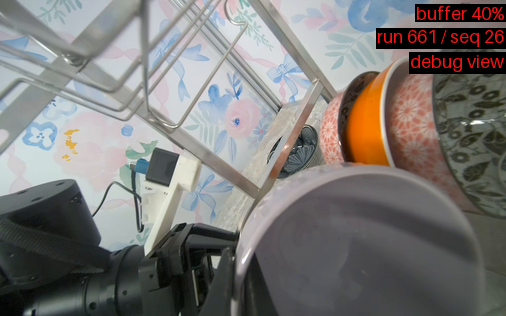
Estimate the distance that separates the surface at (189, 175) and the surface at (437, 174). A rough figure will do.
7 inches

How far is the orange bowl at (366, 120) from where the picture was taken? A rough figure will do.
5 inches

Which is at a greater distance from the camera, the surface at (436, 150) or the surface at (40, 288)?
the surface at (40, 288)

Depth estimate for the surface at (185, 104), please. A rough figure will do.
21 inches

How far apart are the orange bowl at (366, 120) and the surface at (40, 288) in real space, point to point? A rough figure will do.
11 inches

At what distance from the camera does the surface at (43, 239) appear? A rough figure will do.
5 inches

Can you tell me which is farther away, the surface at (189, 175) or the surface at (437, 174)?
the surface at (189, 175)

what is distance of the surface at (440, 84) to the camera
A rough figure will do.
4 inches

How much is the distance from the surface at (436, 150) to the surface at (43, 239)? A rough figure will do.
10 inches

